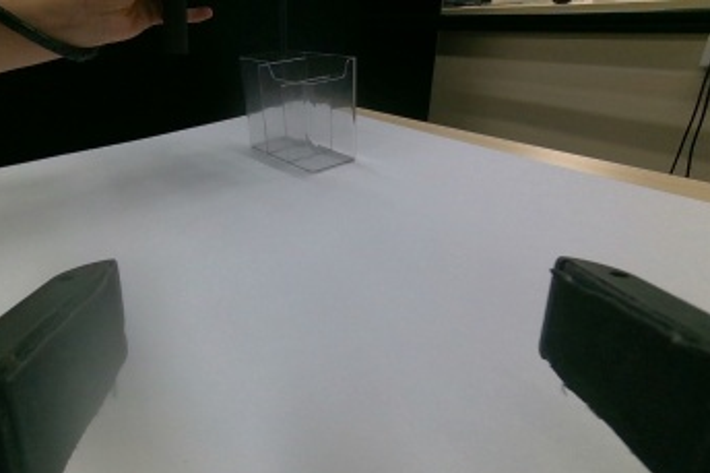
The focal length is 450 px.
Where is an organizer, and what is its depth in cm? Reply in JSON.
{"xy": [300, 102], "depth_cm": 41.0}
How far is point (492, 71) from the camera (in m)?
1.325
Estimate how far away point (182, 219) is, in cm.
37.5
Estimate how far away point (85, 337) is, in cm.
7.5
